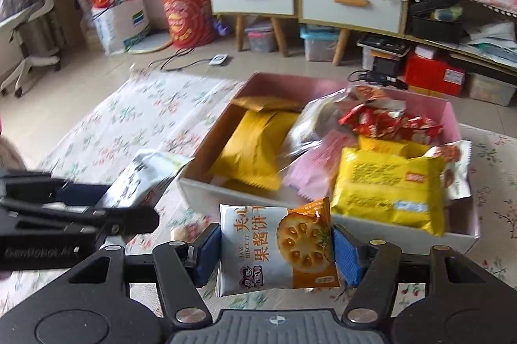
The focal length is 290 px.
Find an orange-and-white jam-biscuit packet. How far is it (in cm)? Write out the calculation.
Position in the image: (269, 246)
Edges: (271, 207), (277, 288)
Apparent size = sqrt((277 - 271)^2 + (288 - 207)^2) = 81 px
Real size: about 3.7 cm
Depth = focal length * real size / apparent size = 290 * 3.7 / 81 = 13.2 cm
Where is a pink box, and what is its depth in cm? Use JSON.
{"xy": [203, 195], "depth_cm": 24.0}
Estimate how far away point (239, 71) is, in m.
1.138
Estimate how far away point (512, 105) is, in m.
0.920
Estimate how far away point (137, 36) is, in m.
1.471
